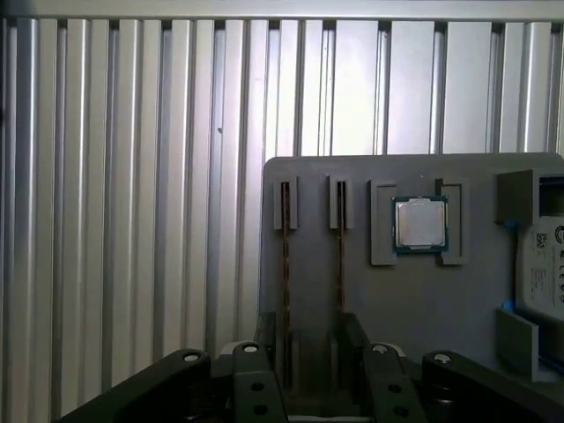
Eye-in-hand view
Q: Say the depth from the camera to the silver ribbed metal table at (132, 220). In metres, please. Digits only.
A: 0.259
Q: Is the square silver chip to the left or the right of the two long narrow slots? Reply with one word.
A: Right
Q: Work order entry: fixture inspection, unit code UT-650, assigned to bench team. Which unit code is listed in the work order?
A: Unit code UT-650
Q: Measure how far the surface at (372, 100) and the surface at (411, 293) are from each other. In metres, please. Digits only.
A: 0.138
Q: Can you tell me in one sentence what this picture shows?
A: A black robot gripper is over a grey holder with a processor chip, two thin upright boards and a white-labelled part, all on a ribbed silver metal surface.
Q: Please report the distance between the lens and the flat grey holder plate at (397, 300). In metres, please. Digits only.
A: 0.242
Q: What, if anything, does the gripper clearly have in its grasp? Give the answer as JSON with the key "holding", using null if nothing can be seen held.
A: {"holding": null}
